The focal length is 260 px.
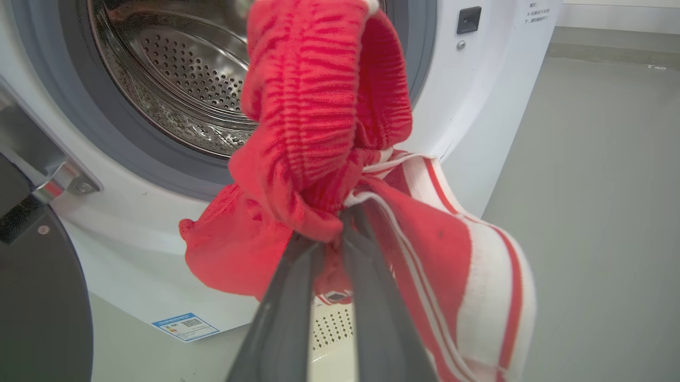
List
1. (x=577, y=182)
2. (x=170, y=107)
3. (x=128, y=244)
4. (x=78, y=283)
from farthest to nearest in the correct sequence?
(x=577, y=182) > (x=170, y=107) > (x=128, y=244) > (x=78, y=283)

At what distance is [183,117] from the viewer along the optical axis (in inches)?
22.26

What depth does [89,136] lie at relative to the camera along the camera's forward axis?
0.758ft

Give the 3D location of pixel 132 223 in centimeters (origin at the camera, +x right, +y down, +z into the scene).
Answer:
(-24.0, 4.8, 30.3)

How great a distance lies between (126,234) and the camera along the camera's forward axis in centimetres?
29.9

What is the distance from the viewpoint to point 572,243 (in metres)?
0.557

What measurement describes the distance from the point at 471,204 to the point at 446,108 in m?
0.200

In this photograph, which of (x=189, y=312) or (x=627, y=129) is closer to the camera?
(x=189, y=312)

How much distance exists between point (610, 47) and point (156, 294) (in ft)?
6.050

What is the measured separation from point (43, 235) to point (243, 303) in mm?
302

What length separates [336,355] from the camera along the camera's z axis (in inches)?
18.80

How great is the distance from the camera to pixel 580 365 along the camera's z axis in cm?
40.5

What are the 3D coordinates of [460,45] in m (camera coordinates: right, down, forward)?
(0.128, -0.141, 0.265)

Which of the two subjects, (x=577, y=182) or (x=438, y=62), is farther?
(x=577, y=182)

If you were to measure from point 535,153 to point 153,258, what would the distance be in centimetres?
95.9

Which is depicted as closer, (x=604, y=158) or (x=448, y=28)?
(x=448, y=28)

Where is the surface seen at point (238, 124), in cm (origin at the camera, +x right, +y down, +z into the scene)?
(-23.8, -14.2, 63.4)

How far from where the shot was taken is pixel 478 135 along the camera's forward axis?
0.331m

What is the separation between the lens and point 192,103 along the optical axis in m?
0.600

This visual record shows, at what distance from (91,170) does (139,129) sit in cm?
6.1

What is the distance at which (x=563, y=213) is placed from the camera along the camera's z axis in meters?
0.613

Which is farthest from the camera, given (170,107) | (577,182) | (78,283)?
(577,182)

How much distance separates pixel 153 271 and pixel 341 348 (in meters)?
0.346
